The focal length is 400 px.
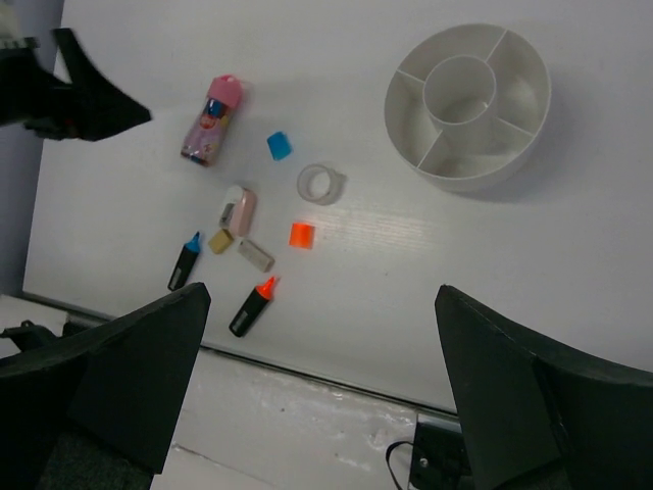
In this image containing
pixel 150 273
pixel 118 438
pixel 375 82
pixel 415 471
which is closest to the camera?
pixel 118 438

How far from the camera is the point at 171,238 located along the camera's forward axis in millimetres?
614

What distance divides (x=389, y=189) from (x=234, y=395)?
350 millimetres

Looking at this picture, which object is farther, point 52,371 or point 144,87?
point 144,87

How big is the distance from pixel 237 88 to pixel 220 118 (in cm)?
4.9

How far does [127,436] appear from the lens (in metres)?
0.10

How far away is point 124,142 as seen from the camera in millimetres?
668

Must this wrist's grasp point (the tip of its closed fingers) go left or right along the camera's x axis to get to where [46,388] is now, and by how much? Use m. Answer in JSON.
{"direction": "left", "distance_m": 0.045}

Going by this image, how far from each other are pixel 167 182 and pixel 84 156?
0.21 metres

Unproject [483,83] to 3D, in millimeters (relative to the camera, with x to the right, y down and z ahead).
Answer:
(135, -146, 365)

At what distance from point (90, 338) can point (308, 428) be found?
46.5 centimetres

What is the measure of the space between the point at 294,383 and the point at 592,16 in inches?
21.14

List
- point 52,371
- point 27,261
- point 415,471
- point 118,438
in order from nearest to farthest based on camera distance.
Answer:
point 52,371 → point 118,438 → point 415,471 → point 27,261

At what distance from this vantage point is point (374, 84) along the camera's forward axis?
1.647 ft

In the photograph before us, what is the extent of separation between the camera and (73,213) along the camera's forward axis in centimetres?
70.8

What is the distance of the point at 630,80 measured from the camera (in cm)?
39.8

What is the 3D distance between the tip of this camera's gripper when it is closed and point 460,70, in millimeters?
298

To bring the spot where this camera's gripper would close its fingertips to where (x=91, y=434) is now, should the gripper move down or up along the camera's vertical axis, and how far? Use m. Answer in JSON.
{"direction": "down", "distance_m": 0.020}

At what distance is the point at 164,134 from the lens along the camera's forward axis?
633 millimetres

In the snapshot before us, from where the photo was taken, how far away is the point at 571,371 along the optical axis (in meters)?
0.07

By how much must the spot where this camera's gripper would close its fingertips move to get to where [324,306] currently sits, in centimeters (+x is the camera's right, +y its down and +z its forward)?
(-0.8, 6.3, 36.1)

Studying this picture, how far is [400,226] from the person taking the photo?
47.9 centimetres

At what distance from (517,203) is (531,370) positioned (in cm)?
39.4

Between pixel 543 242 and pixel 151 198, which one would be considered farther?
pixel 151 198

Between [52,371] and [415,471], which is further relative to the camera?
[415,471]

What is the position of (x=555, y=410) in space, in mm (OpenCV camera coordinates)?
(37, 29, 67)

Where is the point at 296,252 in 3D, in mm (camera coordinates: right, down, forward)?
(-52, 14, 530)
